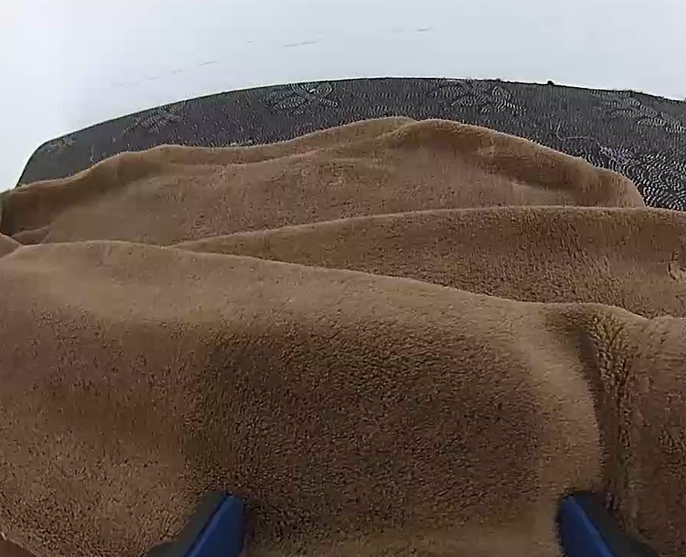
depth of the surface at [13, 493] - 10.8 centimetres
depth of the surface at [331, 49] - 44.0 centimetres
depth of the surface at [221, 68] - 46.9 centimetres
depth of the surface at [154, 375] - 12.9 centimetres
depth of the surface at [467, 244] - 16.8 centimetres
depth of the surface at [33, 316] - 15.5 centimetres
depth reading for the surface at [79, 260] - 19.4 centimetres
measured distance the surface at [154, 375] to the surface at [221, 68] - 43.4 centimetres
